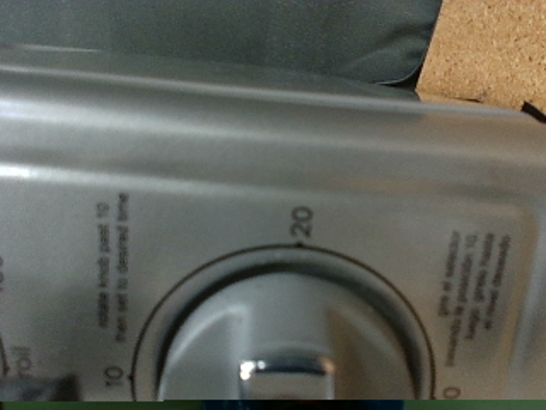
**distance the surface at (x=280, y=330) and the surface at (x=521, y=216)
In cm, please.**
I get 3.6cm.

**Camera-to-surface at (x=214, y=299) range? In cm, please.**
Roughly 7.1cm from the viewpoint.

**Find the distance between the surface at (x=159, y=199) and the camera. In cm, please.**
It's 6.8cm away.

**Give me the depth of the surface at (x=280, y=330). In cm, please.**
Close to 6.5cm.

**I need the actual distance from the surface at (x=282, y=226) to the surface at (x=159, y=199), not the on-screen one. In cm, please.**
Looks like 1.6cm.

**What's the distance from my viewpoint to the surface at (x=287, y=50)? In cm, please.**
Approximately 33.3cm.

